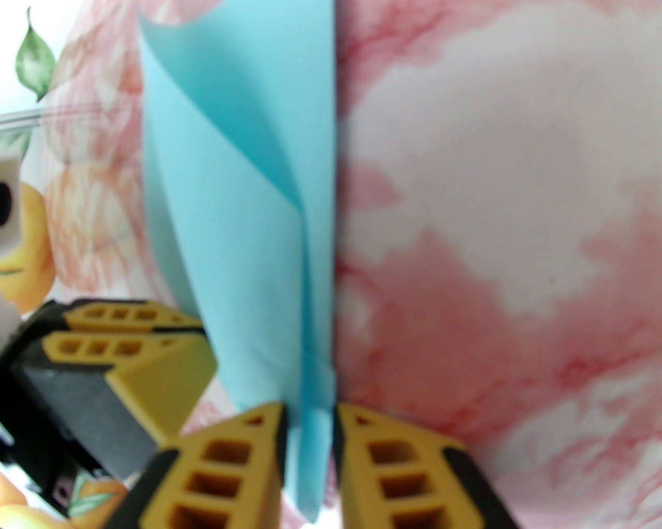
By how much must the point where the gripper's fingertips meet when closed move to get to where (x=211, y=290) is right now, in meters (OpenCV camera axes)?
(-0.034, -0.037, 0.015)

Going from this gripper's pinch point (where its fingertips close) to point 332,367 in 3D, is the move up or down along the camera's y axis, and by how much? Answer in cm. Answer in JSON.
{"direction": "up", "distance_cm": 1.8}

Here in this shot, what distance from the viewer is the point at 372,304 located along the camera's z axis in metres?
0.08

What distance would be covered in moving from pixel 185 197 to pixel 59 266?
0.51 meters

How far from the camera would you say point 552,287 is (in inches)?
1.98

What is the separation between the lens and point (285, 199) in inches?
3.14

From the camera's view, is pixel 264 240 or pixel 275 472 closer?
pixel 275 472

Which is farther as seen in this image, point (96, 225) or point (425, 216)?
point (96, 225)

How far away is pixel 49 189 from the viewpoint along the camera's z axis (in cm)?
39.8

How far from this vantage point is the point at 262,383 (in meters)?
0.10

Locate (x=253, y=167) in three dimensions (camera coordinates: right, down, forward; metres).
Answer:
(-0.015, -0.021, 0.084)

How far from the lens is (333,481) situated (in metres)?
0.10

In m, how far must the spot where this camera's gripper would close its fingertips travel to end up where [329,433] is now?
0.004

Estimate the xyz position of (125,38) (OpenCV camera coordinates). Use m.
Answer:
(-0.103, -0.118, 0.137)

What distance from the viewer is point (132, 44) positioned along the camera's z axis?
132mm

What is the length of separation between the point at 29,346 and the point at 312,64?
0.434ft

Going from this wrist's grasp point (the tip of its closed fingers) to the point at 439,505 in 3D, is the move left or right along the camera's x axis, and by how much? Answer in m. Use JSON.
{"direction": "right", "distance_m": 0.020}

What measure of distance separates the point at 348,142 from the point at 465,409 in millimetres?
65

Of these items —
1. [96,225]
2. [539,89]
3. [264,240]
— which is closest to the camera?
[539,89]

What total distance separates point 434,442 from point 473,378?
0.055ft

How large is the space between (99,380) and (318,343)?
0.221 feet

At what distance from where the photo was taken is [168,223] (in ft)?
0.42

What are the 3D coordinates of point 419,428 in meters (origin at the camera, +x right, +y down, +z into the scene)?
(0.025, 0.042, 0.071)

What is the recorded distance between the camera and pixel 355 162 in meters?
0.07

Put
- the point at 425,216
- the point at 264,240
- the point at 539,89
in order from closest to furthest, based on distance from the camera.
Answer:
the point at 539,89
the point at 425,216
the point at 264,240

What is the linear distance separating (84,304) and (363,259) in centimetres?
12.2
